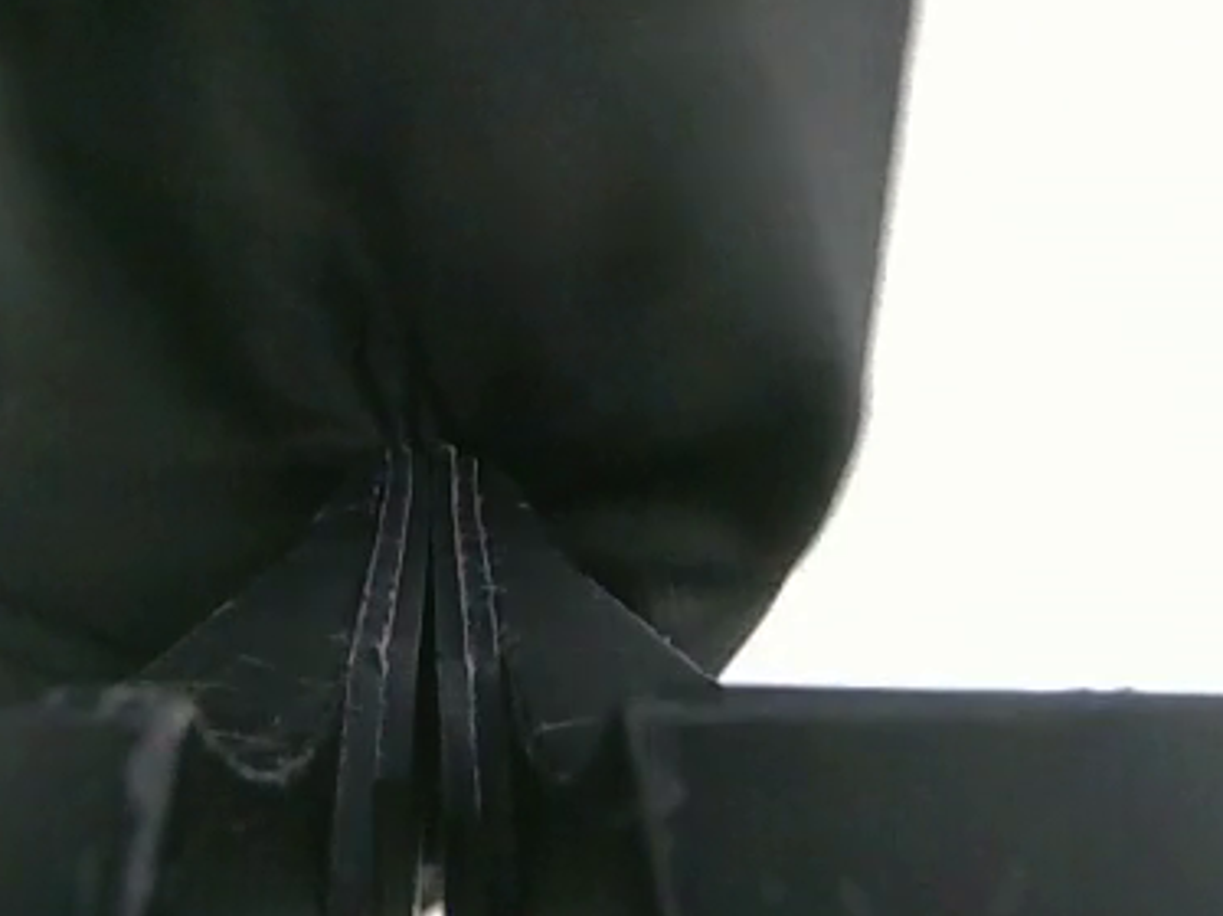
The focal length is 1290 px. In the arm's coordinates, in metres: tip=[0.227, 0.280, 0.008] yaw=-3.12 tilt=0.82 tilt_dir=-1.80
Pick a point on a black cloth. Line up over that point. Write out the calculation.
Black cloth: at (119, 27)
Where the gripper would land: (390, 449)
Gap right in the picture ≈ -0.032 m
Gap up in the picture ≈ 0.050 m
Picture right, in the arm's axes = (cos(yaw), sin(yaw)) = (cos(-3.12), sin(-3.12)) = (-1.000, -0.022)
Picture up, in the arm's axes = (-sin(yaw), cos(yaw)) = (0.022, -1.000)
Move = gap right * picture right + gap up * picture up = -0.032 * (-1.000, -0.022) + 0.050 * (0.022, -1.000) = (0.033, -0.049) m
New position = tip + move = (0.227, 0.280) + (0.033, -0.049) = (0.260, 0.231) m
Distance to move = sqrt(0.033^2 + (-0.049)^2) = 0.059 m
Already lined up (within 0.02 m)? 0.059 >= 0.02, so no
